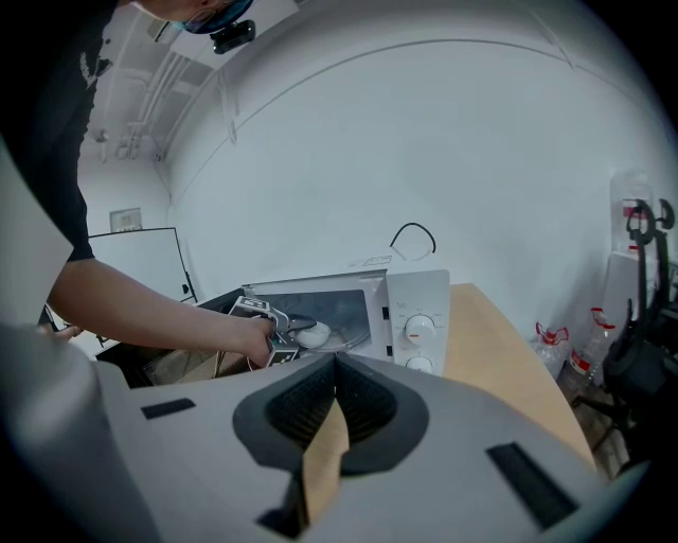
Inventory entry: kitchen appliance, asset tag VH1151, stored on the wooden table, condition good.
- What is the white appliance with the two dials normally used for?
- Heating food
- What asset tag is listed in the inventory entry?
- The asset tag listed is VH1151.
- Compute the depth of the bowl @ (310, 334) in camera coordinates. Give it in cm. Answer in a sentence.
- The bowl @ (310, 334) sits about 34.1 centimeters away.
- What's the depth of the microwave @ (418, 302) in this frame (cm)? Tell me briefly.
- 18.8 centimeters from the camera.
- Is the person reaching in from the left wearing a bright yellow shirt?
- No, the person's shirt is black.
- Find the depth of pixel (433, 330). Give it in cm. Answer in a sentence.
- The camera is 18.0 centimeters from pixel (433, 330).
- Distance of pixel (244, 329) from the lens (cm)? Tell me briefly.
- Roughly 21.3 centimeters.
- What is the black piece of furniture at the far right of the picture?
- An office chair
